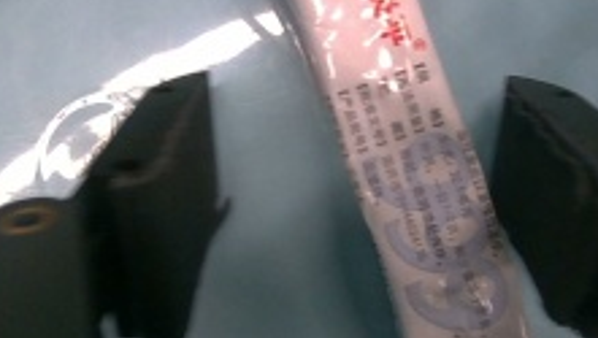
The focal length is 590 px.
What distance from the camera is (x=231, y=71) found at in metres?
0.106

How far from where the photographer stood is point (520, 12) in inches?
4.16

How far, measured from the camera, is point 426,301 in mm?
88

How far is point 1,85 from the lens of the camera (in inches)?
4.18

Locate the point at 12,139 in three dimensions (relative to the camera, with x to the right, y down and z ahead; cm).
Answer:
(-5.1, -0.5, 10.7)

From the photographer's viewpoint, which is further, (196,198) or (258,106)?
(258,106)

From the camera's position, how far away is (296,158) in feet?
0.348

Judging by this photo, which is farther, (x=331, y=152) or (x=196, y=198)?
(x=331, y=152)

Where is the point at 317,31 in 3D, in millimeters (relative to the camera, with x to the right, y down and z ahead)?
(3, -20, 87)

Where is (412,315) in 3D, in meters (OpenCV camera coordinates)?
(0.017, 0.022, 0.089)

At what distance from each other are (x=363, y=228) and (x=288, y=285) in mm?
17

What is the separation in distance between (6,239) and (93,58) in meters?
0.048

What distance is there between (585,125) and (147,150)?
5.9 cm

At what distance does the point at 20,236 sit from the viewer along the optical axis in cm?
6.7

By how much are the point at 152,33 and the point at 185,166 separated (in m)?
0.036

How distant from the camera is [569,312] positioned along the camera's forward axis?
0.077 metres

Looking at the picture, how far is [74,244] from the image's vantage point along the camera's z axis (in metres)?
0.065

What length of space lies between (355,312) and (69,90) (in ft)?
0.214

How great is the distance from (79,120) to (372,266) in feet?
0.193

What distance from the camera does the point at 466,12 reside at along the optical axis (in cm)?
10.5
